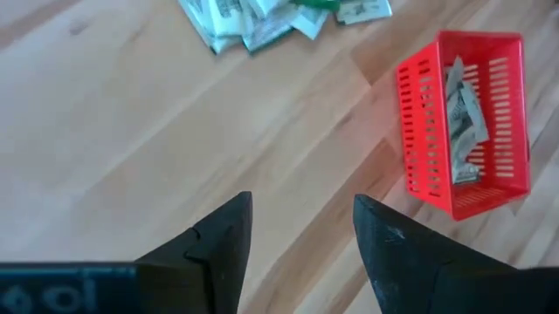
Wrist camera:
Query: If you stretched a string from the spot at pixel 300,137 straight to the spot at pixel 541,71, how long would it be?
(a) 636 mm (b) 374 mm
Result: (b) 374 mm
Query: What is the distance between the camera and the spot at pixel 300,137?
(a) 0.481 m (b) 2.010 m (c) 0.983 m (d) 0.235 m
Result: (d) 0.235 m
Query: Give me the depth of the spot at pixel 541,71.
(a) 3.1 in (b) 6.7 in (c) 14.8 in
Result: (c) 14.8 in
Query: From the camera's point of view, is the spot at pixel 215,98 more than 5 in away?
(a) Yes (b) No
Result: (a) Yes
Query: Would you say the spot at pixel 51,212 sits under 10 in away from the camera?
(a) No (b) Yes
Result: (b) Yes
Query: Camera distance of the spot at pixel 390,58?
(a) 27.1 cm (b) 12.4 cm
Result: (a) 27.1 cm
